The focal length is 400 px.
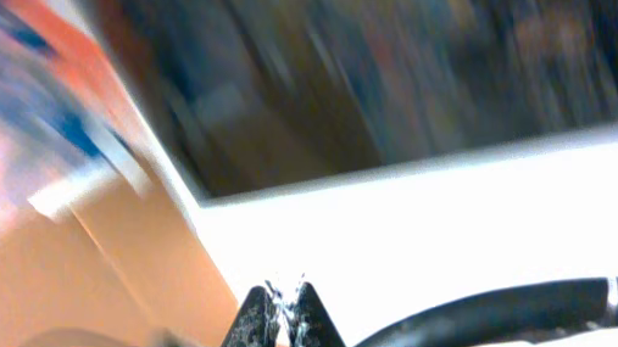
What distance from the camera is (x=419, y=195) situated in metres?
0.578

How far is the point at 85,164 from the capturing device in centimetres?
88.7

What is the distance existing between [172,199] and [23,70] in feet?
1.486

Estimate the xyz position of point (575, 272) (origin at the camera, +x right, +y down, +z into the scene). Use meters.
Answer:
(0.320, 0.119, 0.501)

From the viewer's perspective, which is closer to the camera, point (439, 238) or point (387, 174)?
point (439, 238)

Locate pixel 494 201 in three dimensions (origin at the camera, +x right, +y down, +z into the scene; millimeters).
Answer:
(232, 35, 517)

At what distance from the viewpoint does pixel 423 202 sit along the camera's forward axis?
58.2 cm

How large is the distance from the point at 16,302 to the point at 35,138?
35.0cm

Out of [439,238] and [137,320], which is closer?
[439,238]

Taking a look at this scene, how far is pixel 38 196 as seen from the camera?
2.658 feet

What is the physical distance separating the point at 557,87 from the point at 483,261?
24.4cm

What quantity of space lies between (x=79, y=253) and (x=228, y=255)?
35.5 centimetres

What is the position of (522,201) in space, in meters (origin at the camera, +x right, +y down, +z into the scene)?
(0.255, 0.034, 0.496)

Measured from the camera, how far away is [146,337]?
92.5 cm

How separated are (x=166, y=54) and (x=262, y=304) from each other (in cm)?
96.7

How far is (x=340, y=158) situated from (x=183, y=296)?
57.9 centimetres

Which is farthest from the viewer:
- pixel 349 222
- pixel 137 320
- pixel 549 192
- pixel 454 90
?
pixel 137 320

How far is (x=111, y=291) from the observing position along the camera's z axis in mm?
884

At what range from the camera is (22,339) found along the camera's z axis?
75.3 centimetres

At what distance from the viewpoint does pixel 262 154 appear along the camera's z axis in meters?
0.883

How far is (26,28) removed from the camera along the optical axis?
33.01 inches

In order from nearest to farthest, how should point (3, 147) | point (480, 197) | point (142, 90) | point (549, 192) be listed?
point (549, 192), point (480, 197), point (3, 147), point (142, 90)
